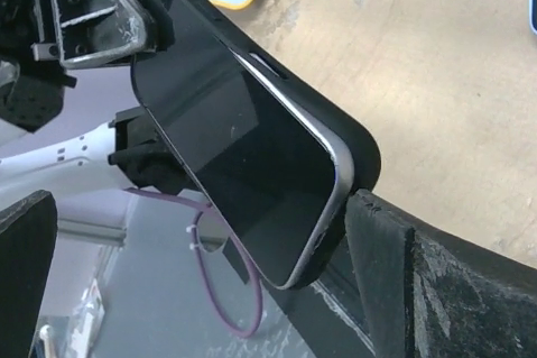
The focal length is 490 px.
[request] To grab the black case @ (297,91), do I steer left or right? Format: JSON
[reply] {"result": "right"}
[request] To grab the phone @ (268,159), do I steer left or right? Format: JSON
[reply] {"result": "right"}
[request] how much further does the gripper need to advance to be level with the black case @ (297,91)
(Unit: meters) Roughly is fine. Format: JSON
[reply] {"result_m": 0.03}
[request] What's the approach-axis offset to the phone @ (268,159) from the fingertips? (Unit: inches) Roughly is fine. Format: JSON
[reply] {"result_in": 1}
